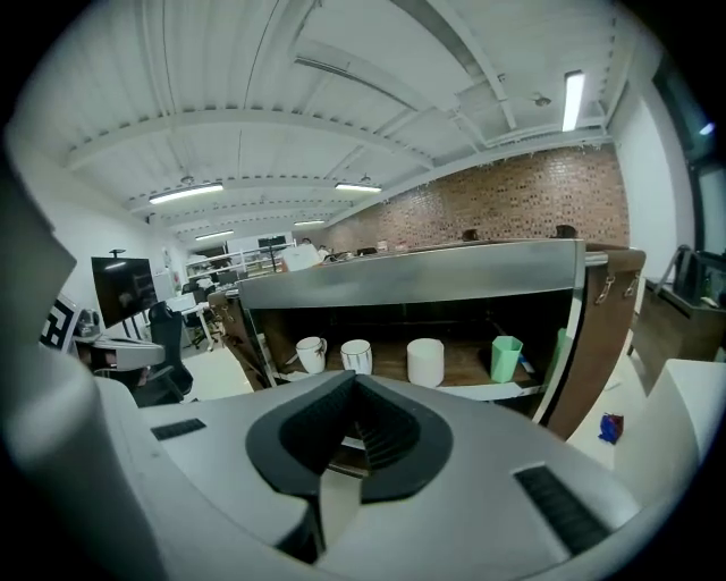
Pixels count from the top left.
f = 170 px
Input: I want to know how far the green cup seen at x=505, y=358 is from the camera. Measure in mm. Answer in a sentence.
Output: The range from the camera to the green cup seen at x=505, y=358 is 283 millimeters.
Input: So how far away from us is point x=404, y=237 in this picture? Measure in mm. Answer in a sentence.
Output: From the lens, point x=404, y=237 is about 4006 millimeters away.
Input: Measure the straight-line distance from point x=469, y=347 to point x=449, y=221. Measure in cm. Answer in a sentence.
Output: Point x=449, y=221 lies at a distance from point x=469, y=347 of about 347 centimeters.
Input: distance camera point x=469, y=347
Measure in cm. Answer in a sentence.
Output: From where the picture was taken, point x=469, y=347 is about 46 centimeters away.
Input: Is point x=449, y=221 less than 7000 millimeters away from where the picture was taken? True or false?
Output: true
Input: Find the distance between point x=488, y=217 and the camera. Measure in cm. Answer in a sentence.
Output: The camera sees point x=488, y=217 at a depth of 261 centimeters.
